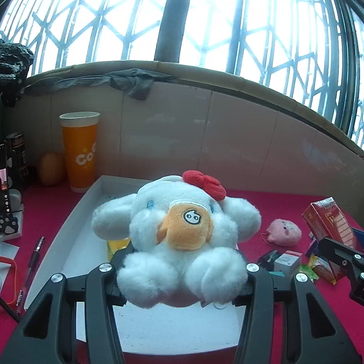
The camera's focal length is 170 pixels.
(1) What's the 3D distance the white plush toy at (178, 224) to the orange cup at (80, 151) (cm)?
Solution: 29.8 centimetres
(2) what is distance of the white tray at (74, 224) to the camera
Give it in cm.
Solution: 22.9 centimetres
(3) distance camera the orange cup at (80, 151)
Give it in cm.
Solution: 29.0 centimetres
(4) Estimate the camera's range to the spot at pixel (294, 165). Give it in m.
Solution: 0.475 metres
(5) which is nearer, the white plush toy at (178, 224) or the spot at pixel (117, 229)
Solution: The white plush toy at (178, 224)
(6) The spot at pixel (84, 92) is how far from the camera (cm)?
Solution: 31.0 centimetres
